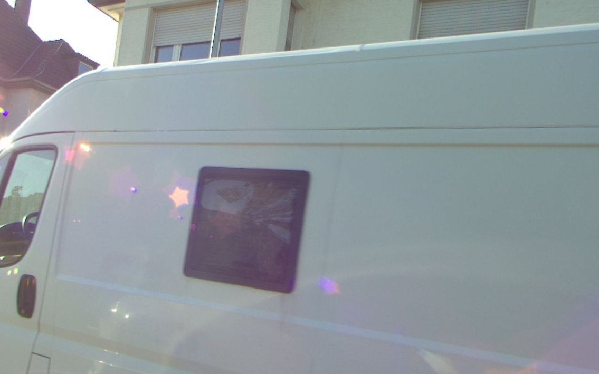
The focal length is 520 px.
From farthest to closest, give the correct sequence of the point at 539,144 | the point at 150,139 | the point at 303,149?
1. the point at 150,139
2. the point at 303,149
3. the point at 539,144

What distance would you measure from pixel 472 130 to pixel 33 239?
2156mm

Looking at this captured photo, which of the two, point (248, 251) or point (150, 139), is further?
point (150, 139)

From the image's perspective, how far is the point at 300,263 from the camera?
6.62 feet

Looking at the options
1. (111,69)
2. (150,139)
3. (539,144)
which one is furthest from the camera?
(111,69)

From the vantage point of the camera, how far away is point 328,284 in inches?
79.9

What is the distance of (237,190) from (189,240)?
11.9 inches

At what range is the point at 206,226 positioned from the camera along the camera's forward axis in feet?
7.43

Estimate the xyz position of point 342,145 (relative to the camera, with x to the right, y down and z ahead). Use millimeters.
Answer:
(162, -153, 2130)

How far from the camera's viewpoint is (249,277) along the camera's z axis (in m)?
2.06

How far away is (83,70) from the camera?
279 centimetres

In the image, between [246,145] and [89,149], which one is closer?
[246,145]

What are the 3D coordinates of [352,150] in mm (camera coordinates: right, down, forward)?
(202, -134, 2133)

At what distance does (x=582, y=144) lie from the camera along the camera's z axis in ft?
6.08

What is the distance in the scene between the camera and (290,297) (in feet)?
6.73

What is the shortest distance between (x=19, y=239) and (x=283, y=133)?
5.20 ft

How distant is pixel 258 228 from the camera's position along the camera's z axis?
2.22 meters

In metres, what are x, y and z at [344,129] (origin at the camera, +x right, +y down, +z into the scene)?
(0.17, -0.21, 2.12)

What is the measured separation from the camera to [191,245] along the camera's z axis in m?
2.25

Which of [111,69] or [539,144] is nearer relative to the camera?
[539,144]

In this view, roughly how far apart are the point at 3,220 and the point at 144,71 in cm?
114

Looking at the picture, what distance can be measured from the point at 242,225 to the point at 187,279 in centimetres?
34

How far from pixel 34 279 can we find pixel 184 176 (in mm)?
963
